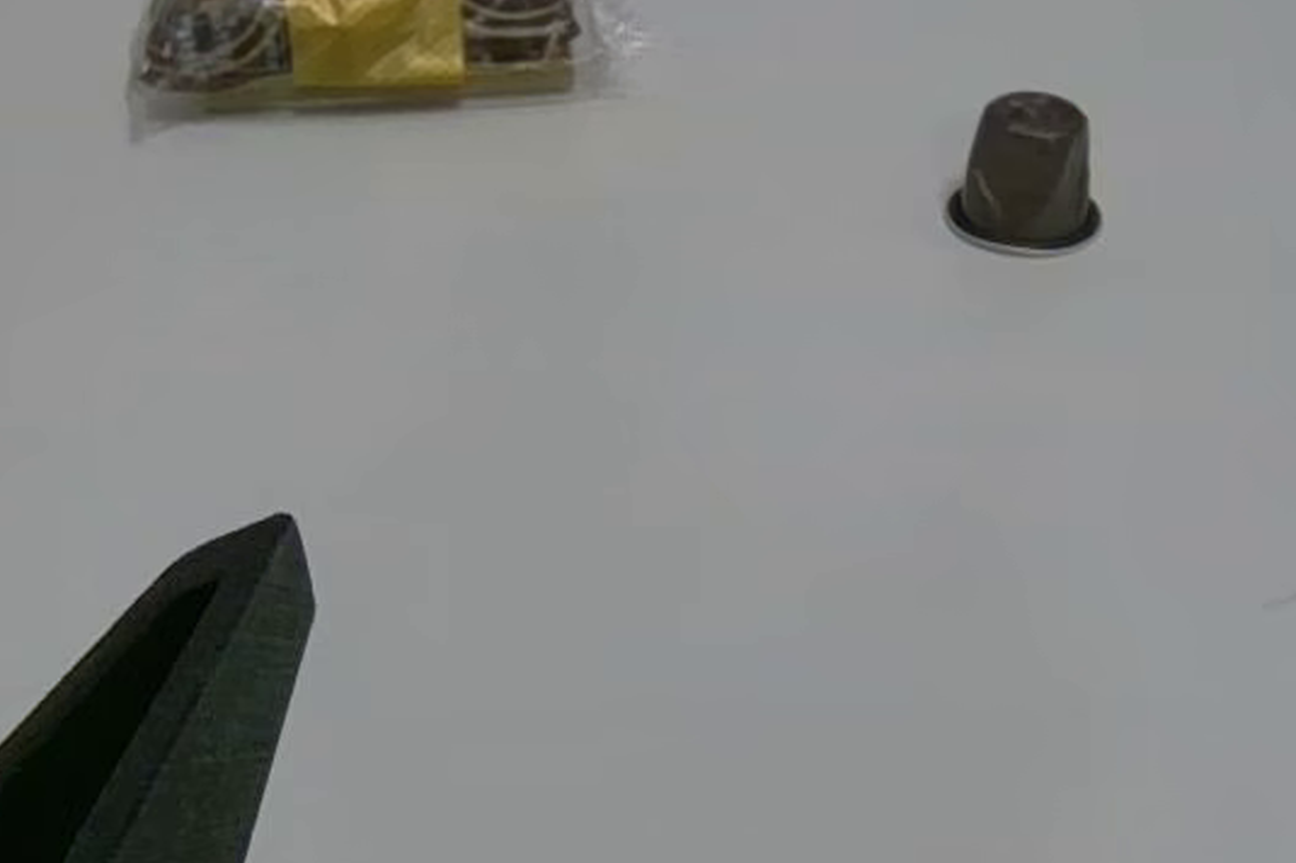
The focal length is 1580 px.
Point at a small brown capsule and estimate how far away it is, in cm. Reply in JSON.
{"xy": [1025, 175], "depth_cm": 34.3}
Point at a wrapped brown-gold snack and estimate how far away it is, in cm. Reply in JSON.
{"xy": [379, 20], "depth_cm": 38.2}
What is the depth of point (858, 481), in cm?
29.4
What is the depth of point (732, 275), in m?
0.346
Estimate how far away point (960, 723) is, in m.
0.249
